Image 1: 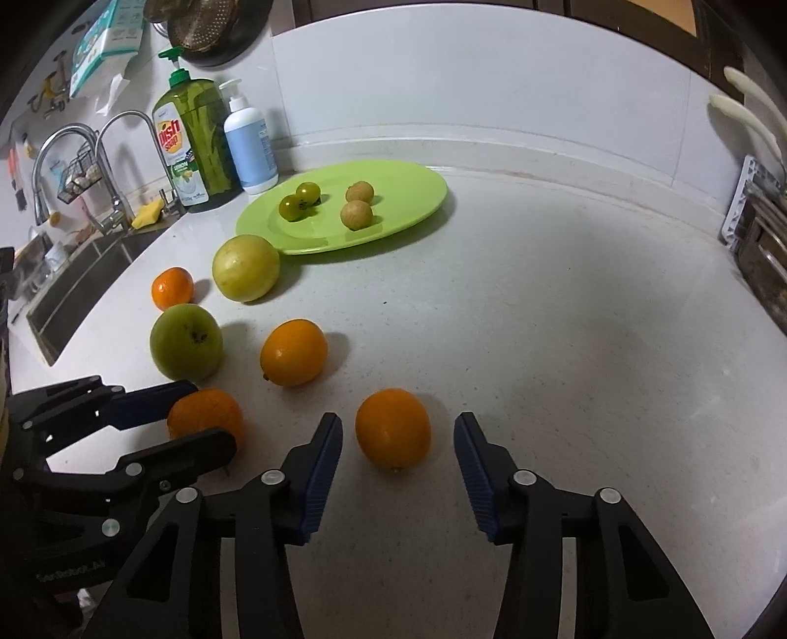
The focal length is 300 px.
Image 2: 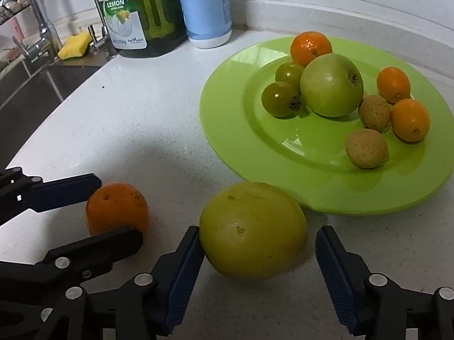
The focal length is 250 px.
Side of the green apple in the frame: right.
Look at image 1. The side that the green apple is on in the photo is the left.
